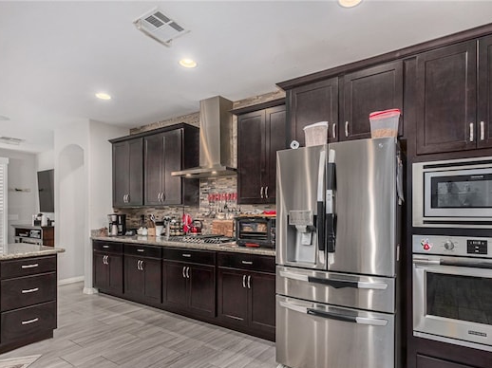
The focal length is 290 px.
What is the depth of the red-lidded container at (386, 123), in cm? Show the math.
Edge pixels: (368, 119), (399, 119)
Physical size ≈ 23.5 cm
Size in the image = 399 - 368 = 31 px
Depth = focal length · physical size / size in the image = 290 · 23.5 / 31 = 219.8 cm
